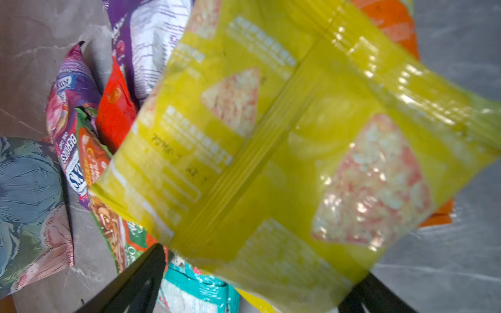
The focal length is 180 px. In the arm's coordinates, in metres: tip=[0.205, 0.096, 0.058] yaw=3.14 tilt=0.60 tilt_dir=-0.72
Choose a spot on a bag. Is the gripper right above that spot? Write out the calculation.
Bag: pixel (35, 235)
Going straight down, the gripper lands at: (270, 215)
Gap right in the picture ≈ -0.317 m
Gap up in the picture ≈ -0.069 m
Picture right, in the arm's axes = (cos(yaw), sin(yaw)) = (cos(3.14), sin(3.14)) = (-1.000, 0.002)
Picture up, in the arm's axes = (-sin(yaw), cos(yaw)) = (-0.002, -1.000)
Move = gap right × picture right + gap up × picture up = -0.317 × (-1.000, 0.002) + (-0.069) × (-0.002, -1.000) = (0.317, 0.068) m
Goal = tip + move = (0.205, 0.096) + (0.317, 0.068) = (0.522, 0.164) m
Length of the move = √(0.317² + 0.068²) = 0.324 m
Lined up (within 0.02 m)? 0.324 ≥ 0.02, so no
